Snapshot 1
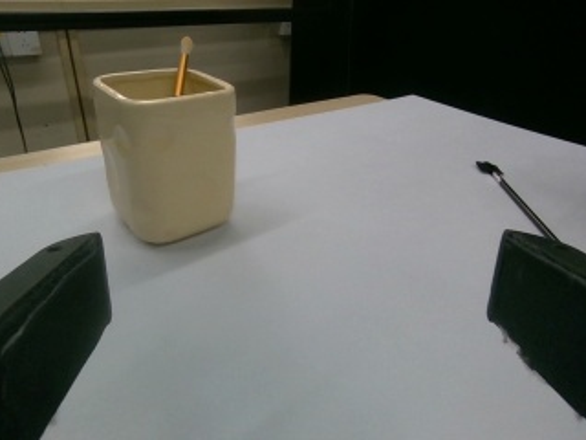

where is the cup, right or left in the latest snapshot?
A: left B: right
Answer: A
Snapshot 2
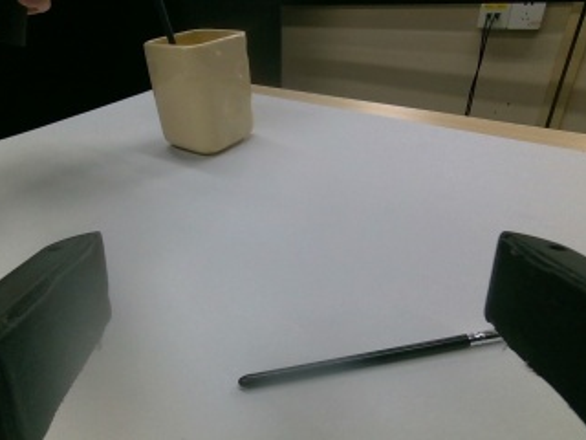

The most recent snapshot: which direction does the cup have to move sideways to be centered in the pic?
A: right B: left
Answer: A
